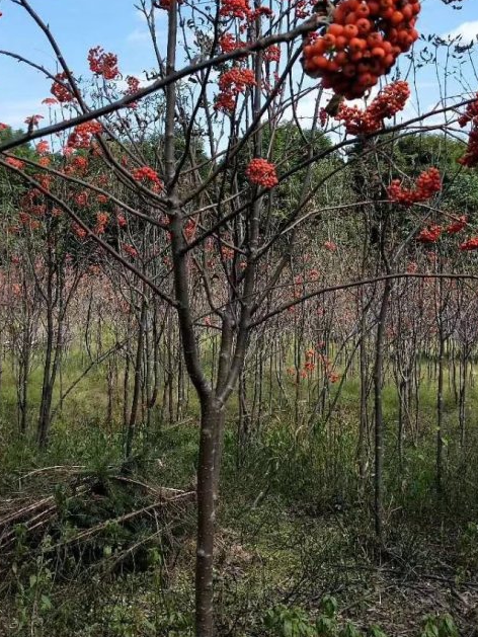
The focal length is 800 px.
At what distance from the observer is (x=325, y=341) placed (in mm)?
8517

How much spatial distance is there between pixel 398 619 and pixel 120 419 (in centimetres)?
565

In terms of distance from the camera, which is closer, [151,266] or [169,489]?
[169,489]

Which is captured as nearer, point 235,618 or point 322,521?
point 235,618

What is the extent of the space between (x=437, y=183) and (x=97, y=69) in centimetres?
346

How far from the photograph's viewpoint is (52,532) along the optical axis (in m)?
4.75

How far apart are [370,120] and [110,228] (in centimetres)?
927

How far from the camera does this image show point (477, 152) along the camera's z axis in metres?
2.68

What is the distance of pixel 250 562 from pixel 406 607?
920mm

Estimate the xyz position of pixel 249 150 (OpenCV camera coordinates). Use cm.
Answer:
(6, -98, 460)

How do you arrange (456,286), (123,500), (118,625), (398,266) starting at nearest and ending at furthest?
(118,625), (123,500), (398,266), (456,286)

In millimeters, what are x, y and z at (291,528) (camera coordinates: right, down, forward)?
(345, 1374, 5422)

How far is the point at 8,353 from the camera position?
12039 mm

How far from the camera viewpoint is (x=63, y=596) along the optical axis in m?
4.21

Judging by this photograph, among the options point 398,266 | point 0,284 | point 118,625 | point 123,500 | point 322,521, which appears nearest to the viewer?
point 118,625

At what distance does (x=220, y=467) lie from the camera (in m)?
6.27

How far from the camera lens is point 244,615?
4.14 meters

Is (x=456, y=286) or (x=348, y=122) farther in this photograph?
(x=456, y=286)

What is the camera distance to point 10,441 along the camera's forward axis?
7144mm

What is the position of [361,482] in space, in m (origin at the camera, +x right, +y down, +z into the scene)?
(0.88, 1.18, 5.90)

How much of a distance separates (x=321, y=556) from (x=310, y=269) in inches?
184

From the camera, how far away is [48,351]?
6715mm

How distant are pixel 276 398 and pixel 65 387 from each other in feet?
9.75
